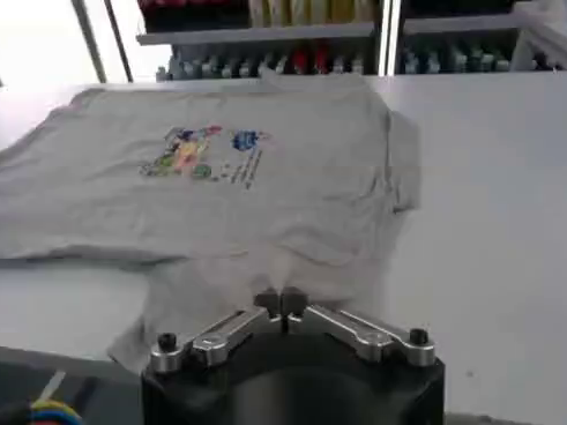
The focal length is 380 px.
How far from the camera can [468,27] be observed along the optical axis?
49.18 inches

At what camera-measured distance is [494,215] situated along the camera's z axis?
367 mm

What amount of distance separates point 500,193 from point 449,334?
0.194 metres

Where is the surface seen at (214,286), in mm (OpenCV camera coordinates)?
(-55, 59, 303)

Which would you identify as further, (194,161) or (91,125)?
(91,125)

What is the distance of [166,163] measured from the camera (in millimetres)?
488

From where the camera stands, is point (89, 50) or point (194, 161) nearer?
point (194, 161)

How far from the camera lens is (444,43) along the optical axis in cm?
146.4

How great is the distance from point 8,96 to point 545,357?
3.196 feet

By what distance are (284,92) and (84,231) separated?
1.329ft

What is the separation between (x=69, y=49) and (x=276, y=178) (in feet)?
7.864

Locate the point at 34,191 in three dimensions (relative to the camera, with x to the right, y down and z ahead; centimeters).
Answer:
(-30.3, -2.6, 45.2)

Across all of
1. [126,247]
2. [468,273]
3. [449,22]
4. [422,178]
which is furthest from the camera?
[449,22]

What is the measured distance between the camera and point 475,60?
132.9cm

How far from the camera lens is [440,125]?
523 mm

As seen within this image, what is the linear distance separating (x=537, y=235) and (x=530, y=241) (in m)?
0.013

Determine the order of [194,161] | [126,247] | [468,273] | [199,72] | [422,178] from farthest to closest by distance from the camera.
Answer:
[199,72] → [194,161] → [422,178] → [126,247] → [468,273]

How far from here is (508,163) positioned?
17.24 inches

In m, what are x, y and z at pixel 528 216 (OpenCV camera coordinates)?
(0.229, 0.004, 0.362)

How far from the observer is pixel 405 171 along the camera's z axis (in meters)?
0.435

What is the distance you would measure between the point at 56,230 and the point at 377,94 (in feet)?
1.617

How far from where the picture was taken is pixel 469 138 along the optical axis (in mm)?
491

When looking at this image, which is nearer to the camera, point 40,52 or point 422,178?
point 422,178
